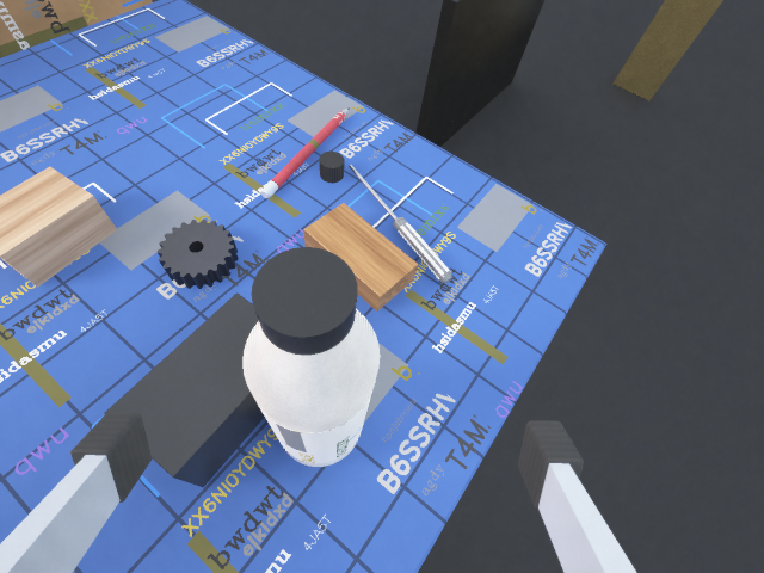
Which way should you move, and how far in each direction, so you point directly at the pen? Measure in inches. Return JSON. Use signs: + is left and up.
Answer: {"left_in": 2.2, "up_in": 2.2}
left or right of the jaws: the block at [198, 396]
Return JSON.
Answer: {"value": "left"}
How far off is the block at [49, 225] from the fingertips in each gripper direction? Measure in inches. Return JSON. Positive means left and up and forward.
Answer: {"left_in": 8.1, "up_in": 0.8, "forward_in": 6.8}
